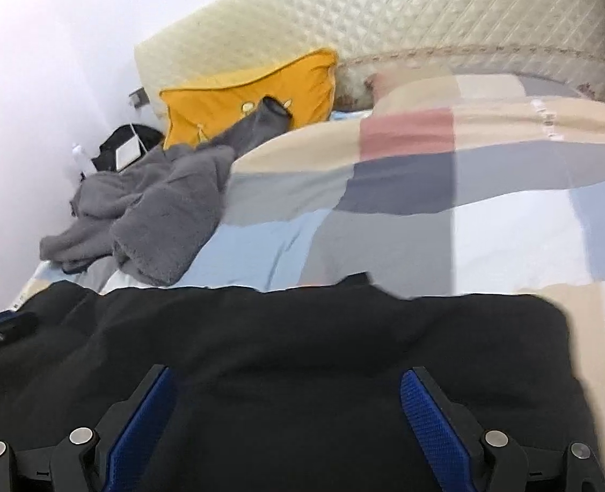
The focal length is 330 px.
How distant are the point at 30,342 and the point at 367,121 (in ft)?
2.06

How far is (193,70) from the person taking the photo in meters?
1.04

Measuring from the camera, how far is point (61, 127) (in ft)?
3.93

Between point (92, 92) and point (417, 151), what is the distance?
5.328 ft

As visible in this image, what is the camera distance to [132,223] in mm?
511

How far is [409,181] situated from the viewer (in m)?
0.50

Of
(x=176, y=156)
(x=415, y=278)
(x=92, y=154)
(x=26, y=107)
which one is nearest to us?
(x=415, y=278)

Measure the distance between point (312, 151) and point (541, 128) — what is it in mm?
461

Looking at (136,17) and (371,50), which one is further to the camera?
(136,17)

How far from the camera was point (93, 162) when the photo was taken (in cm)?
128.6

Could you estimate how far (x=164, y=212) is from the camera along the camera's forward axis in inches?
20.91

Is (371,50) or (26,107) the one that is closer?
(371,50)

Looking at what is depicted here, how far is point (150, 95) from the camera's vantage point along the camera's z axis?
1.16 metres

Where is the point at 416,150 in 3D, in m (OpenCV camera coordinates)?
(0.203, -0.173, 0.546)

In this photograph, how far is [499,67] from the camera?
0.73 m

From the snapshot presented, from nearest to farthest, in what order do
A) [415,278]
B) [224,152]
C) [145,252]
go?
[415,278]
[145,252]
[224,152]

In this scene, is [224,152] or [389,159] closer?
[389,159]

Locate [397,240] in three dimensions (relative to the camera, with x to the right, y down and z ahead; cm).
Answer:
(12.1, -0.9, 41.1)

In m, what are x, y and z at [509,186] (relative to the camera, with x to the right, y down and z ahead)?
(0.293, -0.091, 0.399)

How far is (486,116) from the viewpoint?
1.768 feet

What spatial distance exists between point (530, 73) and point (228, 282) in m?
0.94

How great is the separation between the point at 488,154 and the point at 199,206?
502 mm

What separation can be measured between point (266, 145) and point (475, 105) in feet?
1.49
